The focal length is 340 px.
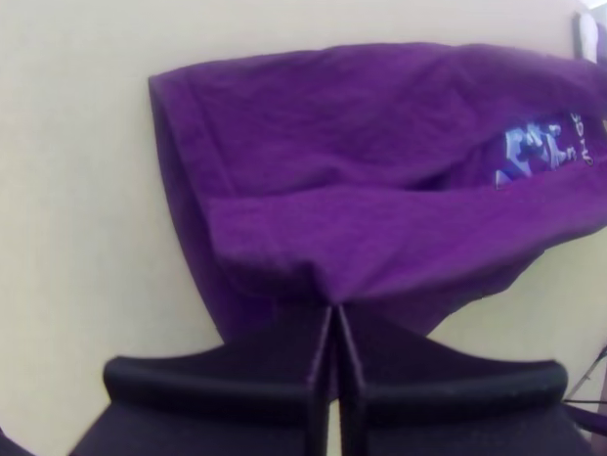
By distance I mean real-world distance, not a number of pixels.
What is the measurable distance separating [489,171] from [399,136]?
100mm

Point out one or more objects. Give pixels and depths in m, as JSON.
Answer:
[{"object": "t-shirt", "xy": [309, 127], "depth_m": 0.204}]

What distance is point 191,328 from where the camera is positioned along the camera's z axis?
0.657ft

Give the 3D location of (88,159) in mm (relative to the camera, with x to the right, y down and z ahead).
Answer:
(-138, -42, 181)

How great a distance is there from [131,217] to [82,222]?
34 mm

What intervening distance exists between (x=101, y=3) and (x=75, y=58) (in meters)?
0.050

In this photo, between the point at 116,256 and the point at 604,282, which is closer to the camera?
the point at 116,256

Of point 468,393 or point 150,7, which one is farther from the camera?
point 150,7

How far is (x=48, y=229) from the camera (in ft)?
0.560

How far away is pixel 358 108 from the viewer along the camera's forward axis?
8.32 inches

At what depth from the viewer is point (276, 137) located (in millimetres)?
199

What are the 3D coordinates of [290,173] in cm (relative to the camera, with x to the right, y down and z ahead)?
(-0.8, -3.2, 19.8)

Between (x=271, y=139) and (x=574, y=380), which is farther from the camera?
(x=574, y=380)

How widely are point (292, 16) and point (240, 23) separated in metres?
0.043

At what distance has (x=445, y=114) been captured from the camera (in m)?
0.233

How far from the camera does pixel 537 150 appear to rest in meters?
0.280

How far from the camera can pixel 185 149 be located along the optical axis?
0.619 feet

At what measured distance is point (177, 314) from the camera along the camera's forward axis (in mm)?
198
